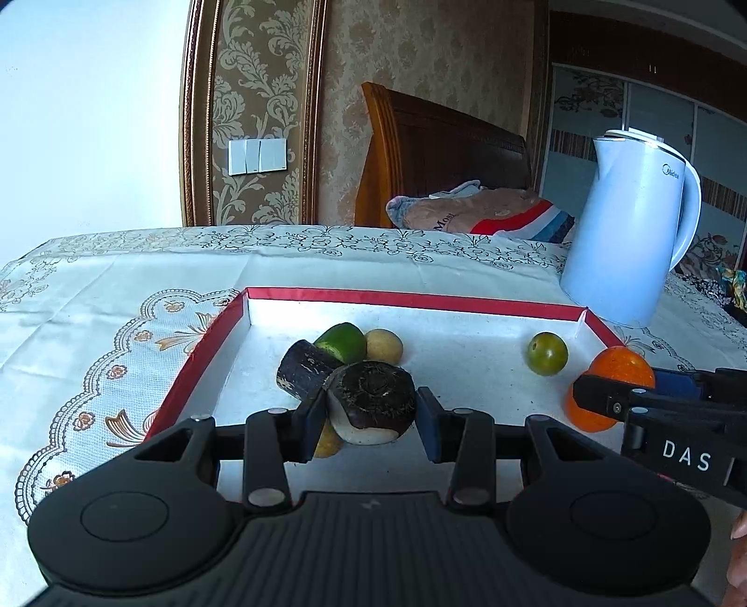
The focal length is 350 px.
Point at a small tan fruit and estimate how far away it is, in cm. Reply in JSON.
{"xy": [384, 346], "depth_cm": 23.6}
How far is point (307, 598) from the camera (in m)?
0.036
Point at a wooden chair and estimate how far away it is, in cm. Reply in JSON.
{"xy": [434, 154], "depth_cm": 130.2}
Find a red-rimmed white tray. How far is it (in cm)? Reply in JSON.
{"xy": [411, 299], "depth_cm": 28.3}
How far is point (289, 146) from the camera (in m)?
0.876
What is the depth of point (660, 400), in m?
0.099
